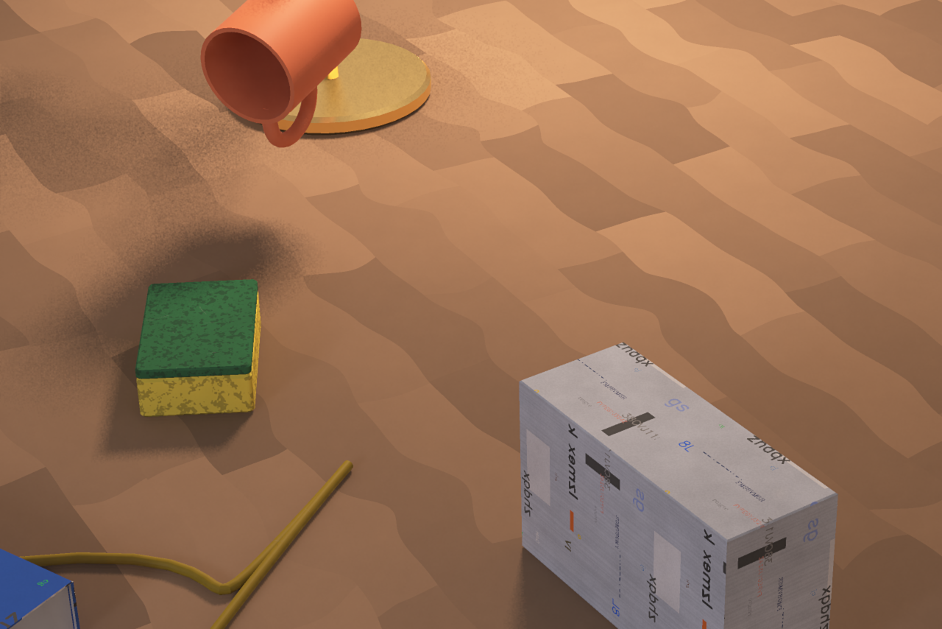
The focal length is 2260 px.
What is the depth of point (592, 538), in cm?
110.8
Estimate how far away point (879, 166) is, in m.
1.54
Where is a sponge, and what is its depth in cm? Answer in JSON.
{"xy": [199, 348], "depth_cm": 129.3}
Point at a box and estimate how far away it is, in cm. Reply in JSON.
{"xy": [668, 503], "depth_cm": 103.6}
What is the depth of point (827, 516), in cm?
103.6
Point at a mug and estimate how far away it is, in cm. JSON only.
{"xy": [297, 46], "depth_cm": 139.8}
